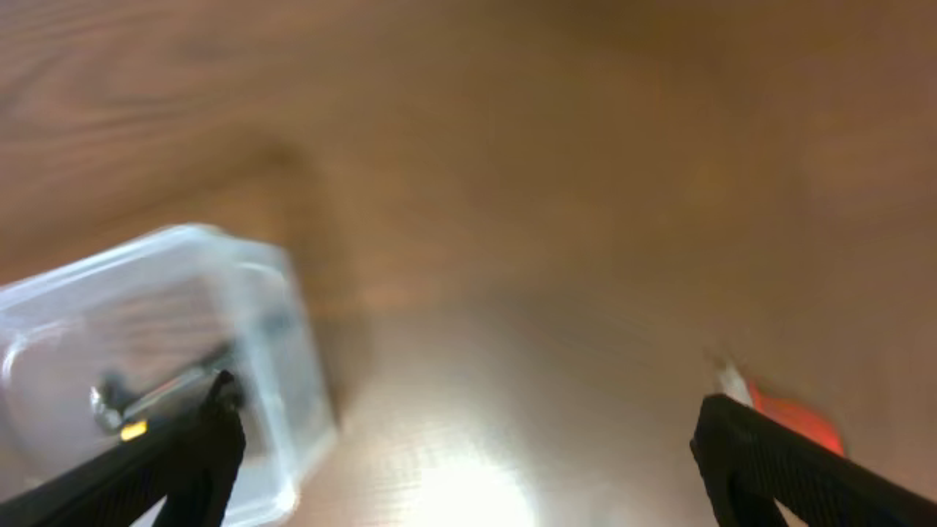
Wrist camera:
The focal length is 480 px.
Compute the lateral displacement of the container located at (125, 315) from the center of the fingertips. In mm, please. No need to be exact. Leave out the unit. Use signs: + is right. -287
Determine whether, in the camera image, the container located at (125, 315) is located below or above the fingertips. Above
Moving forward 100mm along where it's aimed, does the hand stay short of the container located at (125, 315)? Yes
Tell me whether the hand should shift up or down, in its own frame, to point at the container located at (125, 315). down
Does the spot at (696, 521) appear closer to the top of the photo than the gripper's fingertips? No
